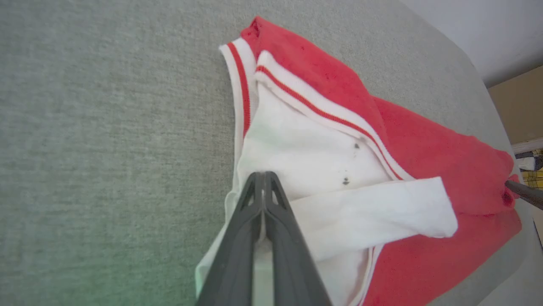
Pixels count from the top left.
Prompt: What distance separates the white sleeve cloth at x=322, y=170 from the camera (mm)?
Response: Close to 113 millimeters.

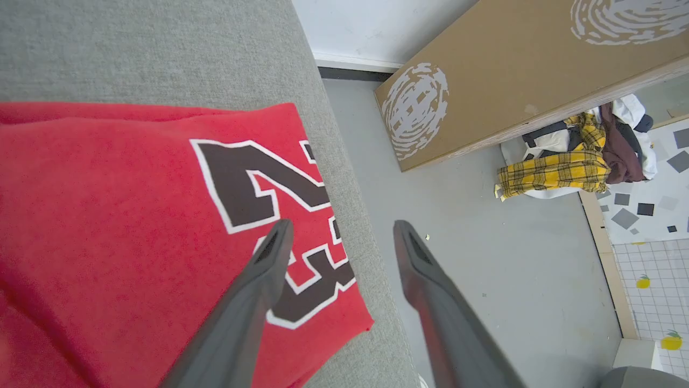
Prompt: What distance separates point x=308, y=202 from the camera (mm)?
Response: Close to 170 millimeters.

